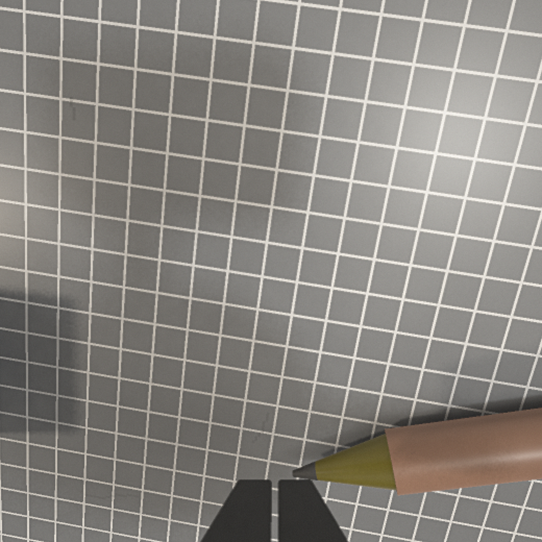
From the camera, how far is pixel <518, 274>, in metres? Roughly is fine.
0.11 m.
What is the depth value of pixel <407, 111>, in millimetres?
104 mm.
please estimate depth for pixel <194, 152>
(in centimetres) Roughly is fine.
11 cm.
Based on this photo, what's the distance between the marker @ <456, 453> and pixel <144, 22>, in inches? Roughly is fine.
5 in.
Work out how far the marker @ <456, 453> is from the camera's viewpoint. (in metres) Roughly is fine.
0.11 m.
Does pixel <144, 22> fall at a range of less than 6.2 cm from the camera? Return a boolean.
False
